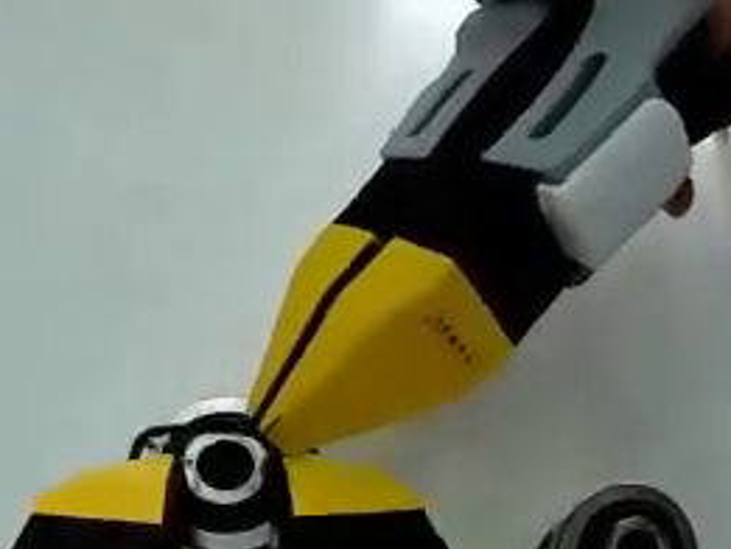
**Distance of the spot at pixel (270, 298) from the lens, in inches? Digits only.**
7.4

**Judging by depth only, is the spot at pixel (51, 91) nearer to the viewer than the spot at pixel (116, 250)? Answer yes or no.**
No.

**distance camera the spot at pixel (91, 121)
I need it in inches. Digits only.**
9.8

**The spot at pixel (219, 317) vs the small metal wheel at (225, 471), which is nearer the lens?**
small metal wheel at (225, 471)

**Quick check: how far is the spot at pixel (499, 466) from the small metal wheel at (225, 471), in inches? Digits only.**
2.9

**Measure the straight-line distance from the spot at pixel (116, 250) to the spot at pixel (91, 121). I need it in inches. Digits only.**
3.6

**what's the real distance the spot at pixel (270, 298) to the spot at pixel (51, 91)
I need it in inches. Digits only.**
7.2

**what is distance of the spot at pixel (499, 466) to the camera
I need it in inches. Digits only.**
6.2

